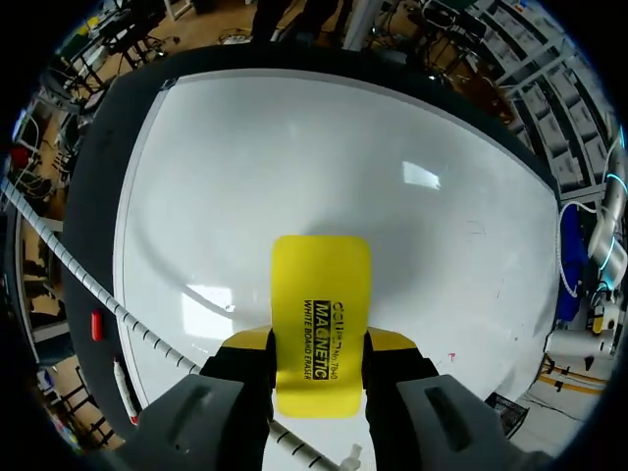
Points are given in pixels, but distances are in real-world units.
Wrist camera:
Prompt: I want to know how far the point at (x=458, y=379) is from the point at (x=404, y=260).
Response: around 0.194m

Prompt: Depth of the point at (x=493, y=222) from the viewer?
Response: around 0.198m

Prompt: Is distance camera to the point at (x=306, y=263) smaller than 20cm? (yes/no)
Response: yes

